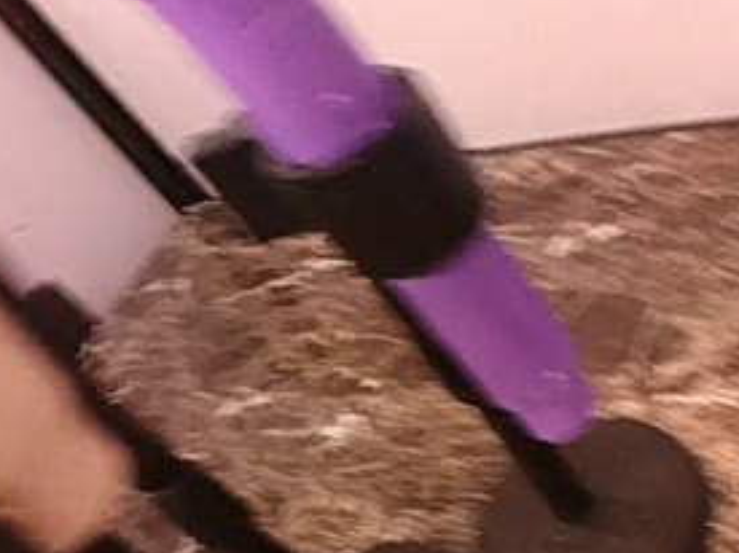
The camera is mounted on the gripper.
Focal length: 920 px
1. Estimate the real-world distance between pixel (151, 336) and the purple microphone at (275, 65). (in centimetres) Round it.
About 60 centimetres
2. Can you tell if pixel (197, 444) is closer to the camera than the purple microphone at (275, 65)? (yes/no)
No
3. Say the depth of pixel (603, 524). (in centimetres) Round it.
About 36 centimetres
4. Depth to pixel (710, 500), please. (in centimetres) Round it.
About 36 centimetres
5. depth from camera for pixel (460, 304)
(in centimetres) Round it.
About 25 centimetres
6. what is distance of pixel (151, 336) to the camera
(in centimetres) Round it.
About 78 centimetres
